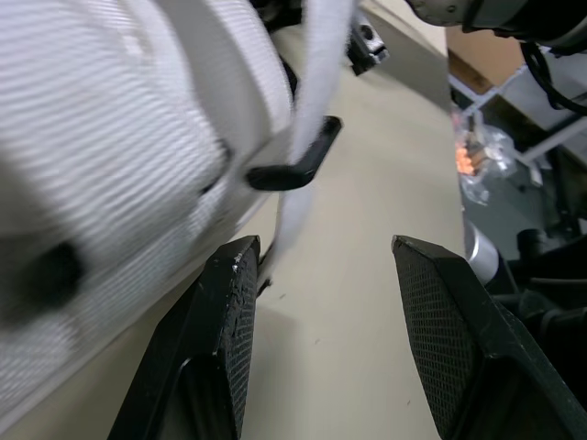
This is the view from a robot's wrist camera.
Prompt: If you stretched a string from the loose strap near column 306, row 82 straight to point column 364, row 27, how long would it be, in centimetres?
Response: 9.9

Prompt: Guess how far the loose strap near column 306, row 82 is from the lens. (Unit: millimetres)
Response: 74

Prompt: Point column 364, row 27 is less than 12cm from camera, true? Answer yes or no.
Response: No

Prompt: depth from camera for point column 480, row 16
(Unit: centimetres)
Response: 23.4

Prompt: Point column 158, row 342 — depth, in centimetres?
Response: 6.3

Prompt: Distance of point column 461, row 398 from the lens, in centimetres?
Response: 6.3

